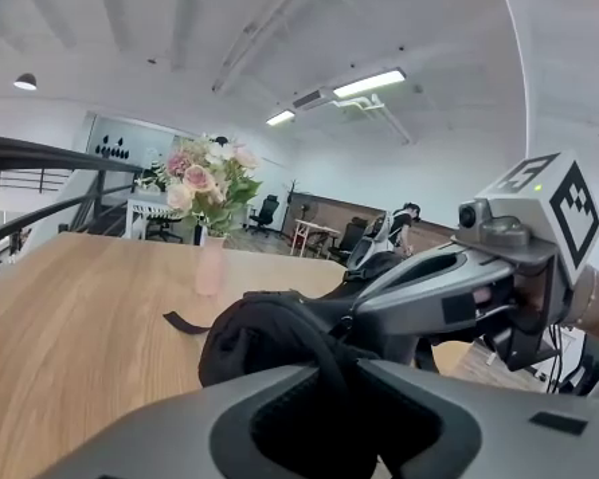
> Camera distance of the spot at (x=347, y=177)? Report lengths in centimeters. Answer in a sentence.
The distance from the camera to the spot at (x=347, y=177) is 427.2 cm.
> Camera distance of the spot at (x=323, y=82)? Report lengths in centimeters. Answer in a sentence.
The distance from the camera to the spot at (x=323, y=82) is 330.5 cm.
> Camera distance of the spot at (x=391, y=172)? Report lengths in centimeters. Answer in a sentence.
The distance from the camera to the spot at (x=391, y=172) is 343.1 cm.
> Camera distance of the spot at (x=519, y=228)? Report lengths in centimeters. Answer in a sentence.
The distance from the camera to the spot at (x=519, y=228) is 8.3 cm.
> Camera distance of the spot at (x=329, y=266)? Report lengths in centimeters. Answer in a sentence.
The distance from the camera to the spot at (x=329, y=266) is 95.8 cm.
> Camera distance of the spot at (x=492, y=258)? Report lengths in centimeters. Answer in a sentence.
The distance from the camera to the spot at (x=492, y=258) is 9.3 cm.
